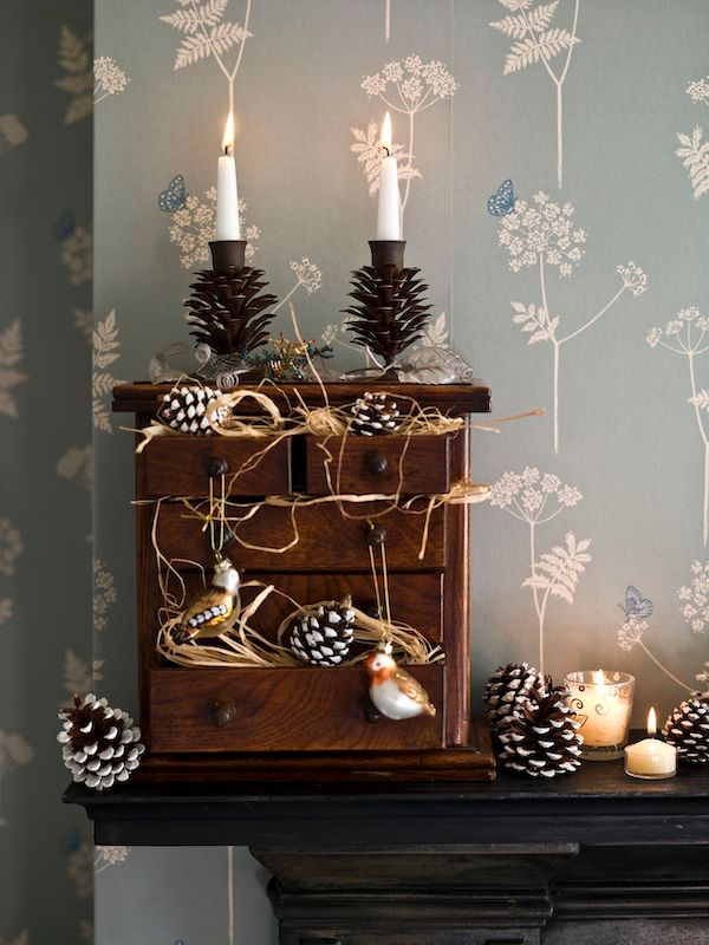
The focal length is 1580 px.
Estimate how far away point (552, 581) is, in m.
1.516
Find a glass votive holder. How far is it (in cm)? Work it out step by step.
Pixel: (602, 711)
Opposite edges: (597, 670), (607, 760)
Apparent span = √((607 − 597)² + (760 − 670)²) = 91 px
Real span ≈ 8.2 cm
Distance from the camera = focal length × real span / apparent span = 1580 × 8.2 / 91 = 142.4 cm
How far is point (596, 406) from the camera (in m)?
1.510
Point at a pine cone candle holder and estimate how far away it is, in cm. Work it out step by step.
Pixel: (386, 302)
Opposite edges: (388, 240), (388, 365)
Apparent span = 365 − 240 = 125 px
Real span ≈ 11.1 cm
Distance from the camera = focal length × real span / apparent span = 1580 × 11.1 / 125 = 140.3 cm
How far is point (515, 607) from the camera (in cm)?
151.6
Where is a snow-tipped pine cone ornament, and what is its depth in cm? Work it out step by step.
Pixel: (98, 742)
Opposite edges: (75, 696), (119, 780)
Apparent span = √((119 − 75)² + (780 − 696)²) = 95 px
Real span ≈ 8.0 cm
Distance from the camera = focal length × real span / apparent span = 1580 × 8.0 / 95 = 133.1 cm
